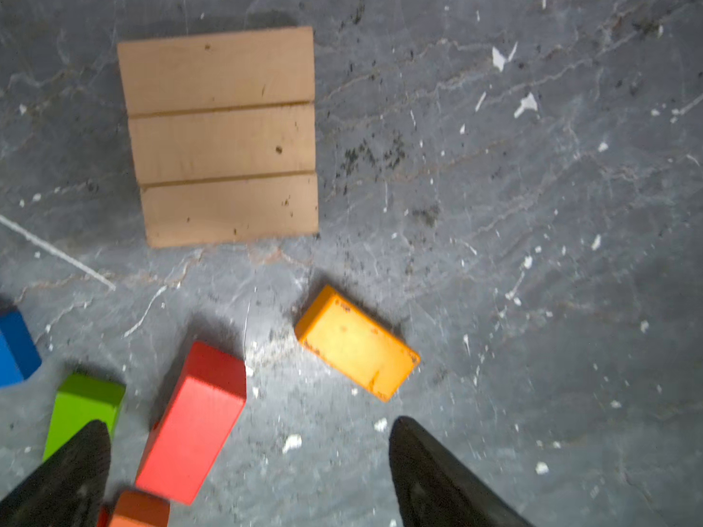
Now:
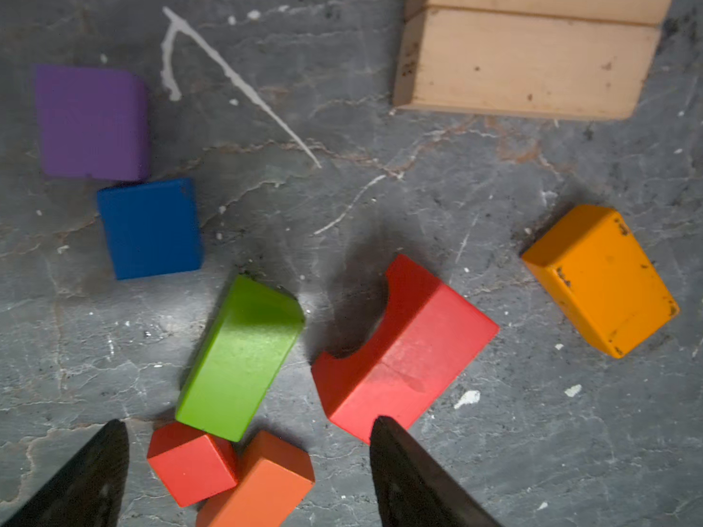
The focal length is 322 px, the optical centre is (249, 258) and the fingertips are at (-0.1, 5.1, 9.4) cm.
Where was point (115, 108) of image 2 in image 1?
out of view
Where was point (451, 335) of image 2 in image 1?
[207, 414]
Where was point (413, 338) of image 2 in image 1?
[178, 419]
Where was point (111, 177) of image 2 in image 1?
out of view
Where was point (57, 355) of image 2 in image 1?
out of view
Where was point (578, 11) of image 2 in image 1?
[251, 171]
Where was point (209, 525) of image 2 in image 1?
out of view
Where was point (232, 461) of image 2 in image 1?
[99, 520]
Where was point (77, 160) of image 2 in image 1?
out of view
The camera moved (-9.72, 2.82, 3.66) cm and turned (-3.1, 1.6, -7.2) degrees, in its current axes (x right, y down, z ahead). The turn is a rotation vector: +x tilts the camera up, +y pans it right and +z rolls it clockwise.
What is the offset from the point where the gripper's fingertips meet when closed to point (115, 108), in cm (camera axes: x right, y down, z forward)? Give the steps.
Same point in image 1: out of view, so can't triangulate
Estimated depth ≈ 9.6 cm
Right of the camera ≈ -4.0 cm
Down from the camera ≈ -4.2 cm
From the fingertips = (right, down, depth) - fingertips = (-4.0, -4.2, 9.6) - (-0.1, 5.1, 9.4) = (-3.9, -9.3, 0.2) cm
Between the fingers? no
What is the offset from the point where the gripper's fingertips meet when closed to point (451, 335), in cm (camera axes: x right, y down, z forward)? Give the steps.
Same point in image 1: (207, 414)
Lens distortion: small
Without the rotation = (207, 414) rotated by (3.1, -1.6, 7.2) degrees = (181, 387)
Shift in x = 181 - 451 = -270 px
Pixels from centre = 181 - 249 = -68 px
Depth = (focal length · move right - pixels from centre · move ahead) / shift = (322 · (-9.72) - (-68) · 3.66) / (-270) = (-3129.84 - (-248.88)) / (-270) = -2880.96 / (-270) = 10.7 cm
Right of the camera ≈ 6.7 cm
Down from the camera ≈ 2.4 cm
From the fingertips = (right, down, depth) - fingertips = (6.7, 2.4, 10.7) - (-0.1, 5.1, 9.4) = (6.8, -2.7, 1.3) cm
Between the fingers? no
